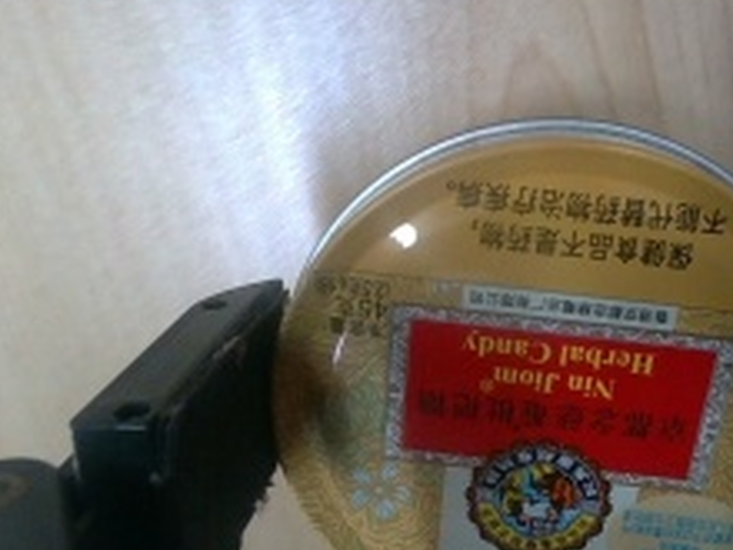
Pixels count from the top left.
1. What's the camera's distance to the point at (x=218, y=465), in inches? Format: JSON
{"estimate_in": 3.0}
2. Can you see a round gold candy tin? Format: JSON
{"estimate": true}
